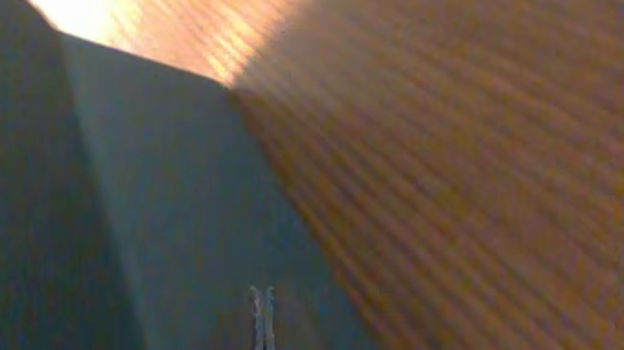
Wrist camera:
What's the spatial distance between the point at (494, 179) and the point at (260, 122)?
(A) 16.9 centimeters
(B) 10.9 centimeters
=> (B)
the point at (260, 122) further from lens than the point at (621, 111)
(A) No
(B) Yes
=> (B)
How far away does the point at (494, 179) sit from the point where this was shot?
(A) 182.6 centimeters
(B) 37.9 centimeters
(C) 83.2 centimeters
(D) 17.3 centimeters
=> (D)
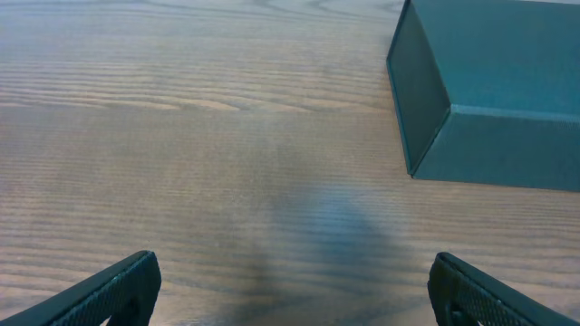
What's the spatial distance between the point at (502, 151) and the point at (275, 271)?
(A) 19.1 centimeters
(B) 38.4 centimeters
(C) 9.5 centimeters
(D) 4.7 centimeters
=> (A)
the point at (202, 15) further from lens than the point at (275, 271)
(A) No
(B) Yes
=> (B)
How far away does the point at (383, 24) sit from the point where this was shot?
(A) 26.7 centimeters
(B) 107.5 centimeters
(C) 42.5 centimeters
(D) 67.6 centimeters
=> (C)
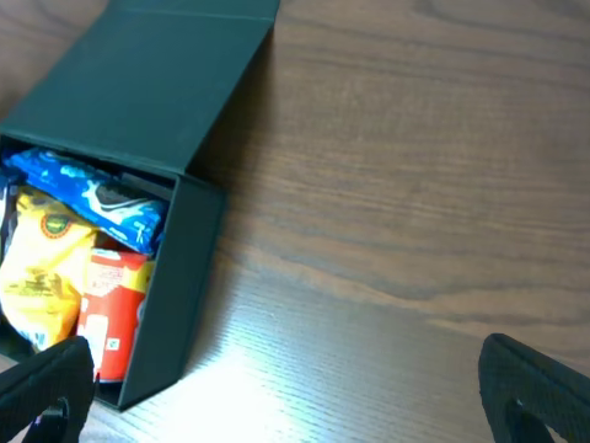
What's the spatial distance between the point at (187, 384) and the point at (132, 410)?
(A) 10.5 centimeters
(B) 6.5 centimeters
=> (B)
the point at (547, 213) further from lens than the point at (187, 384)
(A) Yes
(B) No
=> (B)
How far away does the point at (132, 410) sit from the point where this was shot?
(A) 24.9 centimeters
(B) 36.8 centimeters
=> (B)
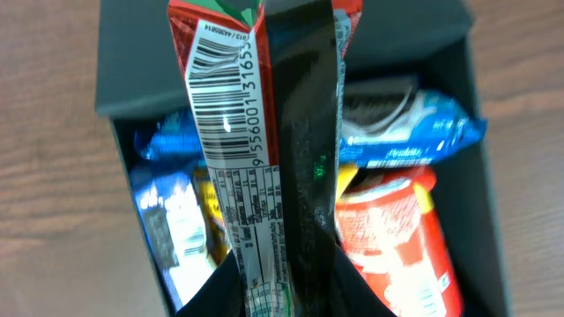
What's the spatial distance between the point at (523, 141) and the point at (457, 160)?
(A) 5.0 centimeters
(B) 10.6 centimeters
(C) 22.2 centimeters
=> (B)
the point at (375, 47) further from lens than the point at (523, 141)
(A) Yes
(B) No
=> (B)
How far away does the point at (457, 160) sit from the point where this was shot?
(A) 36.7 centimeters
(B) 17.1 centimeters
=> (B)
